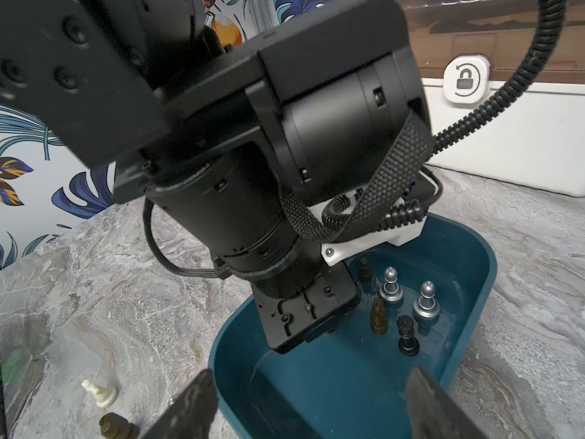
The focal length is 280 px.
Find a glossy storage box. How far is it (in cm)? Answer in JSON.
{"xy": [313, 405], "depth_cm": 24.4}
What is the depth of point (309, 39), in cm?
10.0
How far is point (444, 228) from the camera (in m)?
0.29
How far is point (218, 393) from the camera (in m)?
0.08
